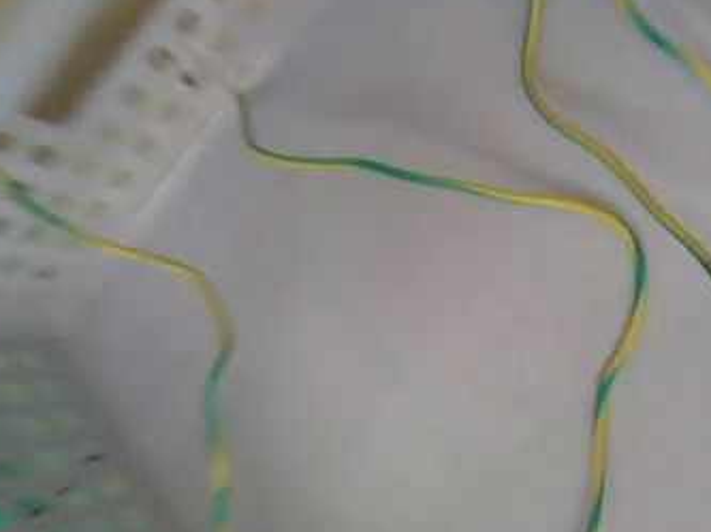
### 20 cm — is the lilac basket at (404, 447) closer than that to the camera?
no

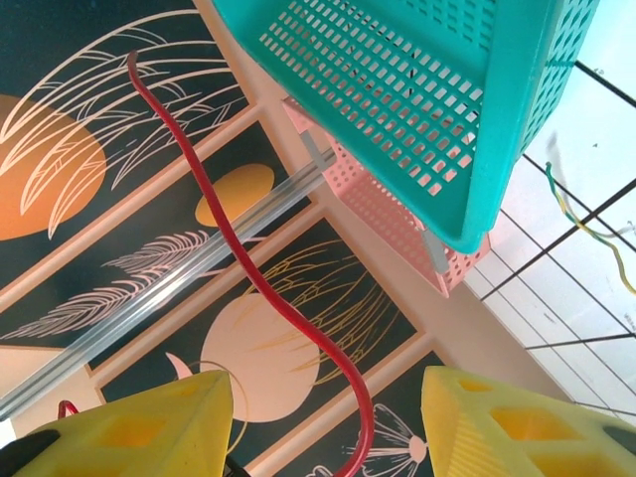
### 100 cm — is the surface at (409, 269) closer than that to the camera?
yes

